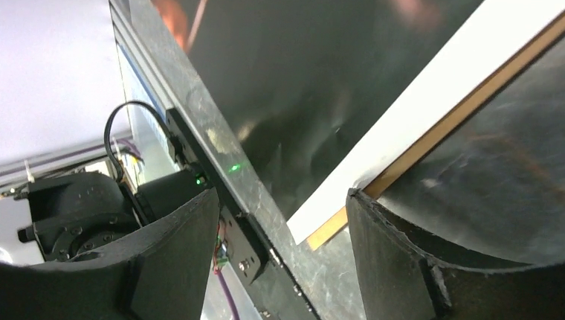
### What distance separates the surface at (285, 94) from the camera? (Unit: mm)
~177 mm

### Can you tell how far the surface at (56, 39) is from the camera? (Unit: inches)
~17.6 in

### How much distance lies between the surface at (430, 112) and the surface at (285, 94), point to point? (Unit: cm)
~8.4 cm

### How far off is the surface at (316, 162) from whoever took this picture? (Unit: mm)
~174 mm

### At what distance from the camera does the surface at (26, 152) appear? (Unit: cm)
~55.3 cm

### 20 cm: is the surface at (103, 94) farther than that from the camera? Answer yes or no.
Yes

